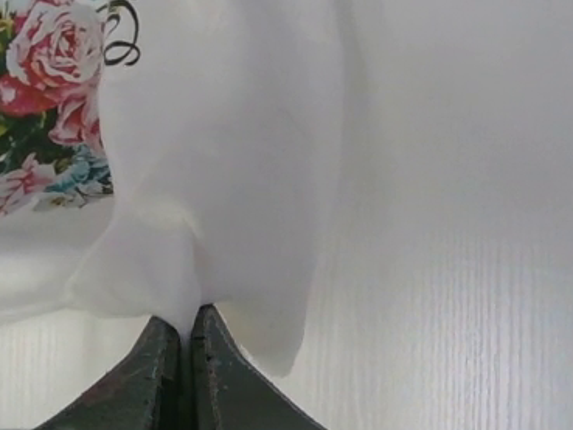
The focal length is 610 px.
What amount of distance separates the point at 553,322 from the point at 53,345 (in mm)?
275

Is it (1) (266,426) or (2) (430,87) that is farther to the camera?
(2) (430,87)

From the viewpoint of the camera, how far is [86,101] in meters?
0.358

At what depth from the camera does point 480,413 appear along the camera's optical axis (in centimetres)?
32.2

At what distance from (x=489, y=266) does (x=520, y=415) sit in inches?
3.01

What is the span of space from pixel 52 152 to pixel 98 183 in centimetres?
3.7

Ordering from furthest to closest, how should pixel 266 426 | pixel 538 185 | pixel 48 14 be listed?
pixel 48 14 > pixel 538 185 > pixel 266 426

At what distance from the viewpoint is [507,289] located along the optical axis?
32.6 cm

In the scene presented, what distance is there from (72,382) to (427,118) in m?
0.252

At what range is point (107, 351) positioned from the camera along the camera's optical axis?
13.60 inches

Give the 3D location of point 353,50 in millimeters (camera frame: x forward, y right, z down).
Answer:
(345, 36, -90)

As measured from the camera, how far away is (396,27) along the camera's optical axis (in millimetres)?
344

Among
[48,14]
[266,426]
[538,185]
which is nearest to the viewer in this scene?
[266,426]

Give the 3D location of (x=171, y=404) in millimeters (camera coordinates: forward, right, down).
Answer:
(84, -16, 27)

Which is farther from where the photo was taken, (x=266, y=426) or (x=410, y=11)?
(x=410, y=11)

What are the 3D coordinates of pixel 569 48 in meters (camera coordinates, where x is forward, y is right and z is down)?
(0.334, 0.143, -0.085)

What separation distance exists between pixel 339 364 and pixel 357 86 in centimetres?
15.1

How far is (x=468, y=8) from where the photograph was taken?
34.2 centimetres

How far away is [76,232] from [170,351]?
26.7 centimetres

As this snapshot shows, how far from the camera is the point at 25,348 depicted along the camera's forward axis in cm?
35.2

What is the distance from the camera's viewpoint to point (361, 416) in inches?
12.91

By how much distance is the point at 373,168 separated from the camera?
338mm
